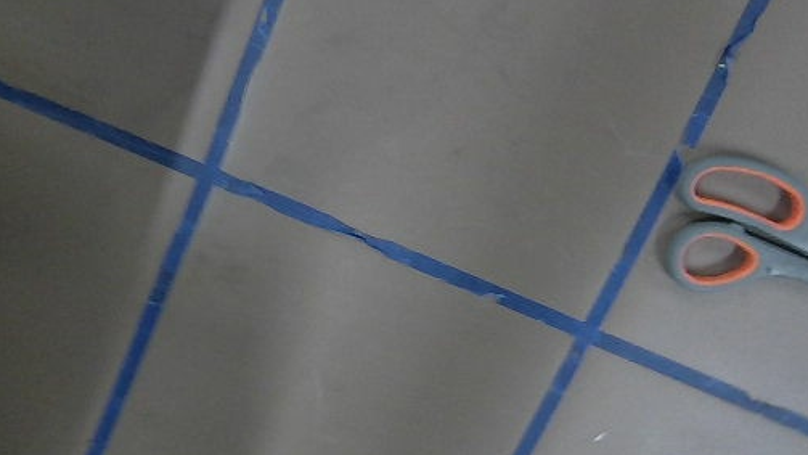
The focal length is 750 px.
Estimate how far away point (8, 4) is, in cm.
40.7
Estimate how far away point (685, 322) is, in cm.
43.3
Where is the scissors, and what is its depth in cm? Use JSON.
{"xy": [770, 241], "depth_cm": 42.1}
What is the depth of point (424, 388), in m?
0.45
